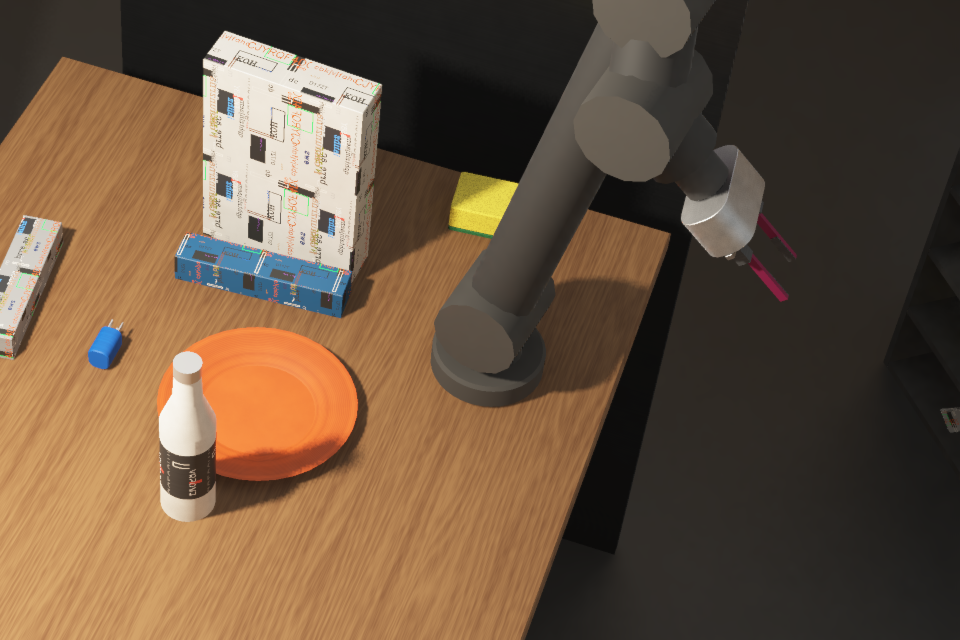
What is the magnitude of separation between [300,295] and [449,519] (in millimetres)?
352

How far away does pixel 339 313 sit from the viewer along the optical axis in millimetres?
2596

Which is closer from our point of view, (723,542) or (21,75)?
(723,542)

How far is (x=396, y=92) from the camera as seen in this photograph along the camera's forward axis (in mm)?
3015

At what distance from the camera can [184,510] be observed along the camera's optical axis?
2.367 meters

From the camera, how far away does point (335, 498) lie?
2.423 meters

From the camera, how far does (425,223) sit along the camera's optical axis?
2724 millimetres

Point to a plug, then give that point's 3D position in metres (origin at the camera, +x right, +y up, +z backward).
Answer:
[105,346], at (-0.429, -0.030, -2.499)

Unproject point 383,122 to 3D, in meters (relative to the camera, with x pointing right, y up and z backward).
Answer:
(-0.135, 0.277, -3.062)

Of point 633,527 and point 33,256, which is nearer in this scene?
point 33,256

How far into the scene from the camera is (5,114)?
4.146m

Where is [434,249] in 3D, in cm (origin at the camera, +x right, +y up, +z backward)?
(-5.6, 8.7, -269.5)

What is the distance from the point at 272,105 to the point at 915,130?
219.8 cm

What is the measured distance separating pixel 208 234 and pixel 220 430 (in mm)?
310

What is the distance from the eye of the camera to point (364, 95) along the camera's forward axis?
8.035 ft

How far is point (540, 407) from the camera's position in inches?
100.01

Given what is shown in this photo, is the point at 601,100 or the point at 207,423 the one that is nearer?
the point at 601,100

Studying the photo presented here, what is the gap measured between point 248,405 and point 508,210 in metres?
0.390
